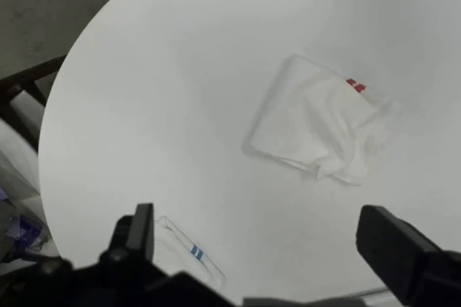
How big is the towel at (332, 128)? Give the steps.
Real size ≈ 18.1 cm
Opposite edges: (267, 99), (379, 149)
Apparent size = √((379 − 267)² + (149 − 99)²) = 123 px
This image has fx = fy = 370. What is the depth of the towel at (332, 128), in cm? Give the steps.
Distance = focal length × real size ÷ apparent size = 370 × 18.1 ÷ 123 = 54.4 cm
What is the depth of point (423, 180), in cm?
56.1
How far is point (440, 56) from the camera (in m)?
0.487
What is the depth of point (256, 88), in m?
0.557
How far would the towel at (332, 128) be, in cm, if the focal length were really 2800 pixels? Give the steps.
Distance = focal length × real size ÷ apparent size = 2800 × 18.1 ÷ 123 = 412.0 cm
